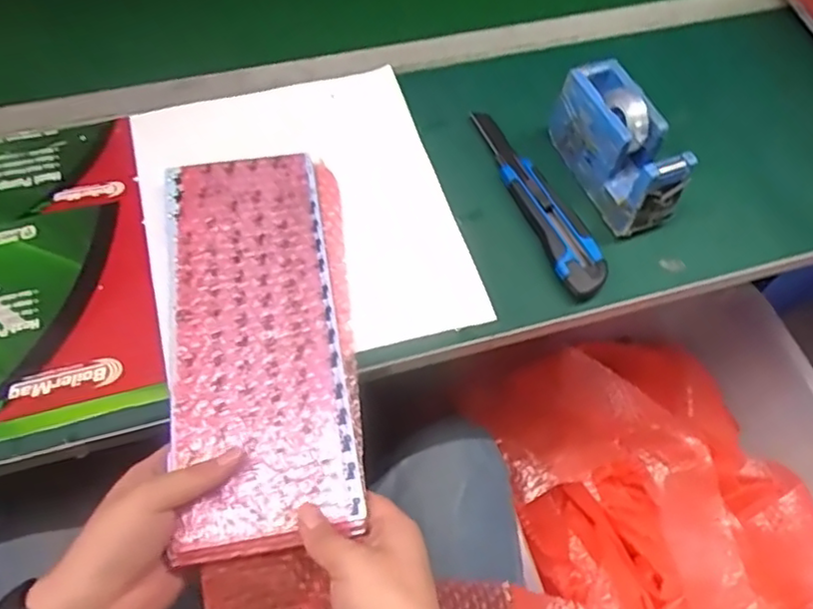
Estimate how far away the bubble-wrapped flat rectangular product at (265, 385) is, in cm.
47.9
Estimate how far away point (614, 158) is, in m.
0.526
